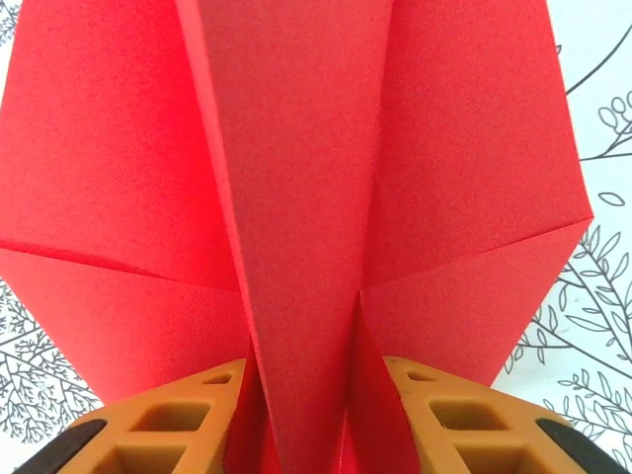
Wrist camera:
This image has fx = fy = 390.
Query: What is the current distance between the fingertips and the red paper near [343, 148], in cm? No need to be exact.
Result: 6
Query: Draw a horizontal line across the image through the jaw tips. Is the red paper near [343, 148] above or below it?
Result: above
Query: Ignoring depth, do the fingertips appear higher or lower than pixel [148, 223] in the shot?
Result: lower
